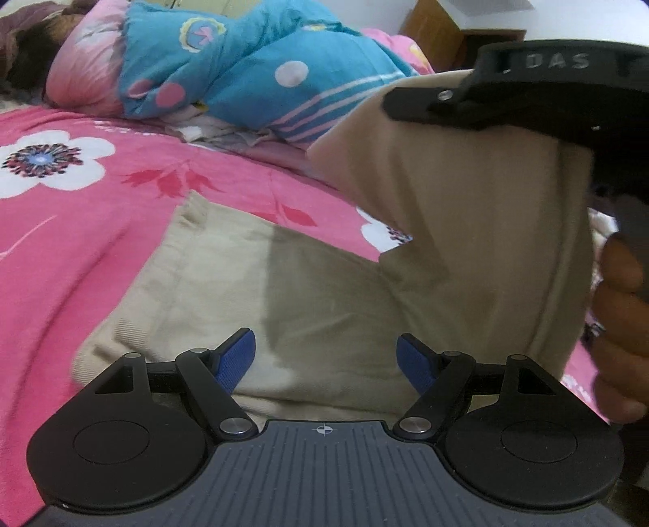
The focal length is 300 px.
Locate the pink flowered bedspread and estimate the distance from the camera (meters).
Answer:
[81, 226], 0.198 meters

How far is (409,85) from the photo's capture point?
12.6cm

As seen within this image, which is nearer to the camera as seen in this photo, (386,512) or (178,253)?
(386,512)

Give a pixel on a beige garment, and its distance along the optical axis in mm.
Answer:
(211, 283), 181 mm

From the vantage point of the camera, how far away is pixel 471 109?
0.300 feet

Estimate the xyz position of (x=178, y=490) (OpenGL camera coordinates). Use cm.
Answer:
(-2.7, -4.1, -4.0)

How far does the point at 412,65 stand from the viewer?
0.601 meters

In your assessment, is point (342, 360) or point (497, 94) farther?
point (342, 360)

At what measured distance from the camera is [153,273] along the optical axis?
0.158m

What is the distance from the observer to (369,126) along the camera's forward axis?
0.153m

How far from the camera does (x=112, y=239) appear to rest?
19.8 centimetres

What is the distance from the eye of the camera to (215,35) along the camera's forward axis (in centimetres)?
46.1

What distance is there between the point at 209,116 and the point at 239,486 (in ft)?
2.121

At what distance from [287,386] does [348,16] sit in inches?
110.74

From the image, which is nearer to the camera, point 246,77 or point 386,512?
point 386,512

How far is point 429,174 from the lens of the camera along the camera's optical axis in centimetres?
13.4

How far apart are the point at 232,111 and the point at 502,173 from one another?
0.552m

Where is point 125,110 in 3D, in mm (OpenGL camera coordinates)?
(-405, 315, -454)

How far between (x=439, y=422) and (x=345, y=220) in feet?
1.380
